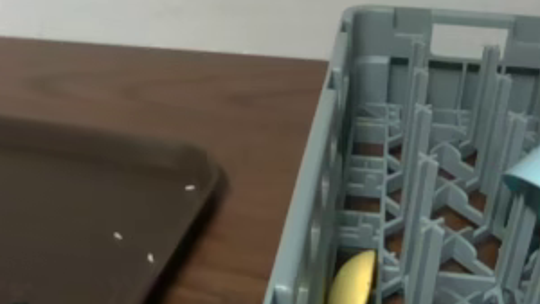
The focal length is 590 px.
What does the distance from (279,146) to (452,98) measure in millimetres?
145

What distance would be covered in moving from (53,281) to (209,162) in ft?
0.427

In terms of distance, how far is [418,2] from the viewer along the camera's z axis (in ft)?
1.828

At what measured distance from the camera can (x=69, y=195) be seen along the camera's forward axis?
0.413 metres

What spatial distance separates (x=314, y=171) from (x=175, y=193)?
0.576 ft

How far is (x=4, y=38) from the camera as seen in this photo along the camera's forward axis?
2.182ft

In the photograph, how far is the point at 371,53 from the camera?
0.463 m

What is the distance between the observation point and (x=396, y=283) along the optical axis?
0.316m

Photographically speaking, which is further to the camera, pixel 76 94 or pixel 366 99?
pixel 76 94

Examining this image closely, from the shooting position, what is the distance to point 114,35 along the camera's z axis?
25.27 inches

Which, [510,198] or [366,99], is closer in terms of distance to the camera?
[510,198]

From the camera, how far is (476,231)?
0.355 m

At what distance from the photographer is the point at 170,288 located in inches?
13.42

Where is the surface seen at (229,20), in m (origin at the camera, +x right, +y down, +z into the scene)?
(-0.041, -0.136, 0.607)

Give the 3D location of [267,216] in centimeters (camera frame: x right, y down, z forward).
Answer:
(-0.1, 4.3, 39.5)

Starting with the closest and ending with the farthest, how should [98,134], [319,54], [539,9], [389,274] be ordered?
[389,274] < [98,134] < [539,9] < [319,54]

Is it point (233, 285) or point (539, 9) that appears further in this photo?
point (539, 9)

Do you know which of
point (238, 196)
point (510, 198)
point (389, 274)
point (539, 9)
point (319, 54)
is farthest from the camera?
point (319, 54)

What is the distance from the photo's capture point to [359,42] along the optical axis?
17.95 inches

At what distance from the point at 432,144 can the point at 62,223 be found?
27.3 cm

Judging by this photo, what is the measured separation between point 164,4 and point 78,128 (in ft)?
0.657

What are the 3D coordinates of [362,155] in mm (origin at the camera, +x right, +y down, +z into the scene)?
(71, 3, 441)

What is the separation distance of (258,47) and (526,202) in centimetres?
38.6
